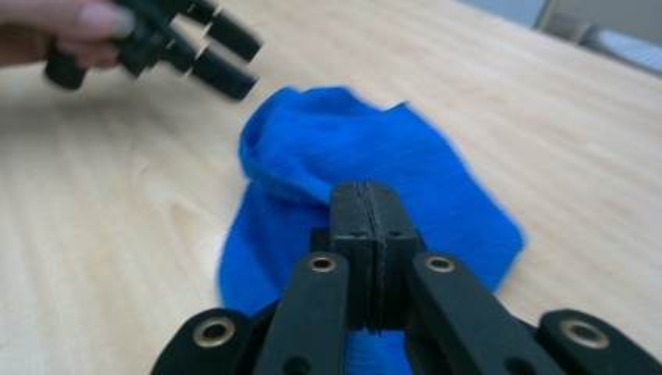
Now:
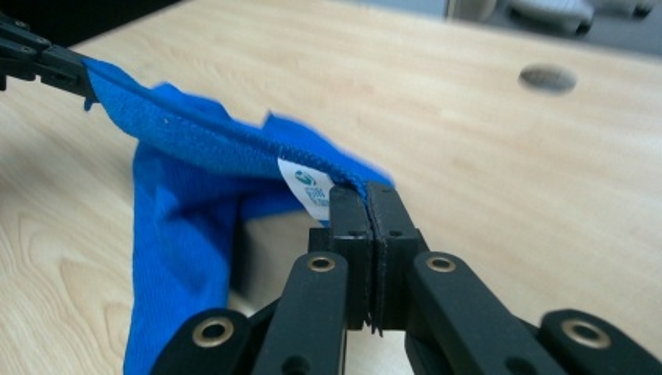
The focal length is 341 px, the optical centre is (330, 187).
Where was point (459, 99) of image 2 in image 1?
[607, 135]
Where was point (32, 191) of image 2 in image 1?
[144, 123]
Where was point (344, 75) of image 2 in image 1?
[473, 81]
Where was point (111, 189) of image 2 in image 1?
[228, 141]
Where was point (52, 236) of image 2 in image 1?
[165, 175]
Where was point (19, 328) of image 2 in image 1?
[132, 265]
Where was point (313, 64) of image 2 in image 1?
[438, 62]
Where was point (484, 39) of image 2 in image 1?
[630, 77]
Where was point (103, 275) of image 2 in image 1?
[219, 231]
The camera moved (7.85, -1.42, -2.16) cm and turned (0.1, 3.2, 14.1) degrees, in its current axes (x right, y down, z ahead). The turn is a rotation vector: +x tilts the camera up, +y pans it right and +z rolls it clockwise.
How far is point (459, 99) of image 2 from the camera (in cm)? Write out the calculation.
Same point in image 1: (607, 135)
Lens distortion: small
With the camera's turn undone = (607, 135) rotated by (-0.1, -3.2, -14.1) degrees = (557, 77)
Parallax in x = 557 - 459 = 98 px
Pixels from centre = 557 - 330 = 227 px
Depth = (focal length * move right - pixels from centre * move ahead) / parallax = (341 * 7.85 - 227 * (-2.16)) / 98 = (2676.85 - (-490.32)) / 98 = 3167.17 / 98 = 32.3 cm
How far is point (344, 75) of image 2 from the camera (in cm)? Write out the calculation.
Same point in image 1: (473, 81)
Lens distortion: small
With the camera's turn undone = (473, 81) rotated by (-0.1, -3.2, -14.1) degrees = (422, 55)
Parallax in x = 422 - 344 = 78 px
Pixels from centre = 422 - 330 = 92 px
Depth = (focal length * move right - pixels from centre * move ahead) / parallax = (341 * 7.85 - 92 * (-2.16)) / 78 = (2676.85 - (-198.72)) / 78 = 2875.57 / 78 = 36.9 cm
